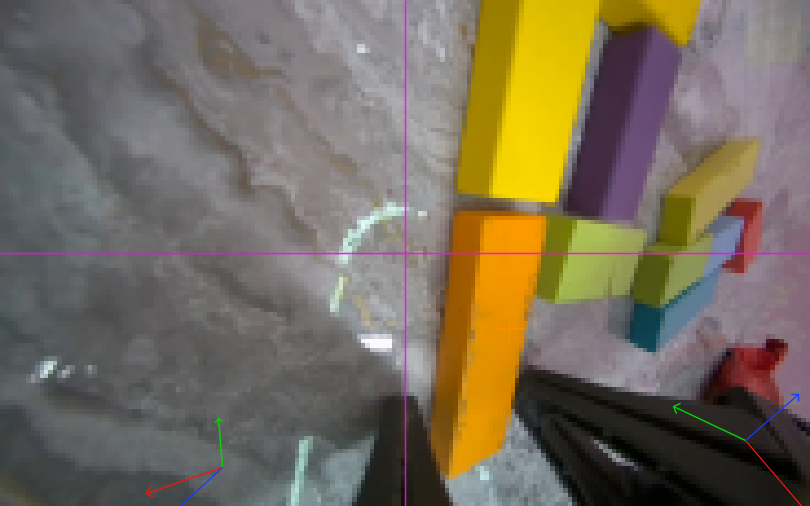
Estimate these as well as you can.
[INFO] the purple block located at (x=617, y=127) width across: 0.030 m.
